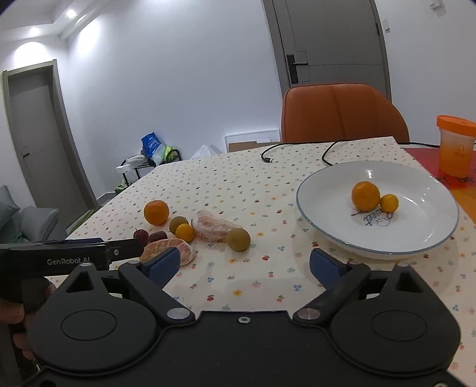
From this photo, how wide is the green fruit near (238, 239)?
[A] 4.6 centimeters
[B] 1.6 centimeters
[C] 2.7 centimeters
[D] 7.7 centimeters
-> C
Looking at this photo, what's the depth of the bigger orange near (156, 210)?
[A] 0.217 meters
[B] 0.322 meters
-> B
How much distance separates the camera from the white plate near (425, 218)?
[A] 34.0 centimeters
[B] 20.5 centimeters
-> B
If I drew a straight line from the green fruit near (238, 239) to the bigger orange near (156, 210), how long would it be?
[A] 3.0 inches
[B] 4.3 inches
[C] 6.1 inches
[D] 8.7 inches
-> C
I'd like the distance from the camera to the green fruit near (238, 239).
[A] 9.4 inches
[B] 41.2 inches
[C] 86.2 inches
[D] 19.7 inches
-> A
